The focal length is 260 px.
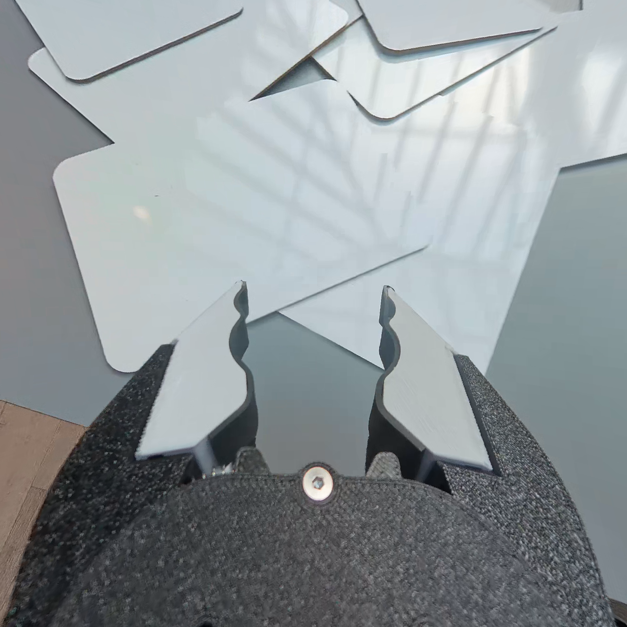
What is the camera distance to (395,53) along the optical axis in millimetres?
318

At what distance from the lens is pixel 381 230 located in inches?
10.25

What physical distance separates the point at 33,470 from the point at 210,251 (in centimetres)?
113.6

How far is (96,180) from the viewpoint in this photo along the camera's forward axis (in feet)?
0.857

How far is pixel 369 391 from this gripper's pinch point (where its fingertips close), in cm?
11.7

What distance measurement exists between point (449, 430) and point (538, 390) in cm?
23.3

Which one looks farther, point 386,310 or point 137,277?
point 137,277

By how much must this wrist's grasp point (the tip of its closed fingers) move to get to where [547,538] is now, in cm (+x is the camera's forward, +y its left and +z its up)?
(-10.5, -4.2, -5.5)

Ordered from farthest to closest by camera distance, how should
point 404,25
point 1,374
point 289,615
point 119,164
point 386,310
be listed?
point 404,25, point 119,164, point 1,374, point 386,310, point 289,615

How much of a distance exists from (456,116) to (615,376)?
30.8cm

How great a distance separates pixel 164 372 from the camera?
0.266 ft

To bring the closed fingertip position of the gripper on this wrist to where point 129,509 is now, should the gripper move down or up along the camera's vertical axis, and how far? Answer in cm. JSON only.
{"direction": "down", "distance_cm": 5.2}

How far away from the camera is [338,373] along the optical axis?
0.741ft

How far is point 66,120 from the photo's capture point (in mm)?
279

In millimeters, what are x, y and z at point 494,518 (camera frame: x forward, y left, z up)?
(50, -35, -39)

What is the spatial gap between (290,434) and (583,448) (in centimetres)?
24.3

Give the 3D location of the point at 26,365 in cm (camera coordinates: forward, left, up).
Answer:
(21.6, 23.6, -4.3)

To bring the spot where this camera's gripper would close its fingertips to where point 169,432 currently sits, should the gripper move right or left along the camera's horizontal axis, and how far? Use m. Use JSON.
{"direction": "left", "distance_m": 0.035}

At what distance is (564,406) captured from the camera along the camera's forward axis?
22.7cm

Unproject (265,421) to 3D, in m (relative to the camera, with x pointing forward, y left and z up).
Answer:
(0.214, 0.039, -0.088)

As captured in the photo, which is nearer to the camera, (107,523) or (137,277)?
(107,523)

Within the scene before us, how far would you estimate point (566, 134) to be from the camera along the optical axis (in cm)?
30.0

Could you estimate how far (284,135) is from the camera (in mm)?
283

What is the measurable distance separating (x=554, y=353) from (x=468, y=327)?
81mm

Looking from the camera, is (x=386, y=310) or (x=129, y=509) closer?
(x=129, y=509)

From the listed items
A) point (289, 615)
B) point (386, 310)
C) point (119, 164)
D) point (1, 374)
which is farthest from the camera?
point (119, 164)

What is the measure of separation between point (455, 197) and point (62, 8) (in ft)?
1.682
